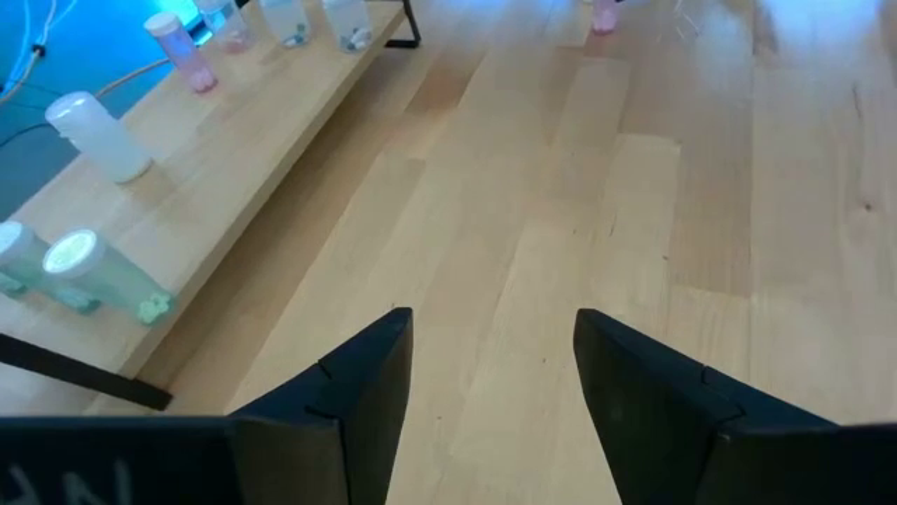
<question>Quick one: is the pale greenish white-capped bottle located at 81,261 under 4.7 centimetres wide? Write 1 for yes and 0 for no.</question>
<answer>1</answer>
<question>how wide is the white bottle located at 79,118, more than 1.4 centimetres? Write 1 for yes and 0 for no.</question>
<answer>1</answer>
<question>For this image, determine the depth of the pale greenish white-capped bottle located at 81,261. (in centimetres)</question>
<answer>22.0 centimetres.</answer>
